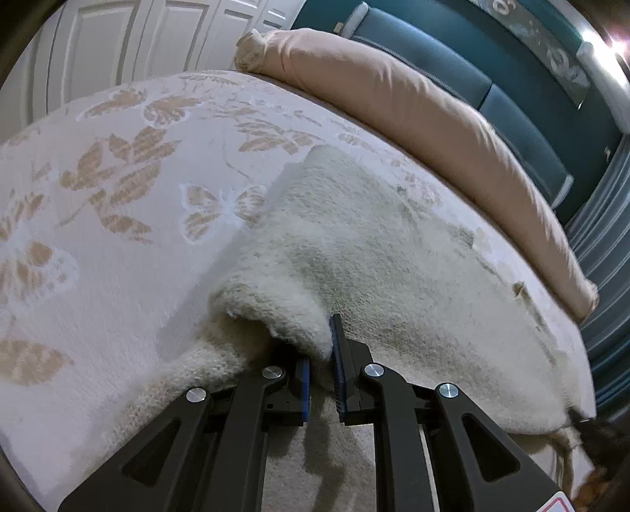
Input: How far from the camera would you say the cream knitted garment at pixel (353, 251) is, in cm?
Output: 13.5
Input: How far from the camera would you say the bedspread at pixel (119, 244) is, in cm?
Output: 9.1
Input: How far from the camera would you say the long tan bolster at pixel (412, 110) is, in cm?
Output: 41.9
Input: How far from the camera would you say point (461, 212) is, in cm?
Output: 36.9
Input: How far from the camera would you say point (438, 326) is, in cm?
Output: 13.9
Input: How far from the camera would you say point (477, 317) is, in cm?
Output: 17.2
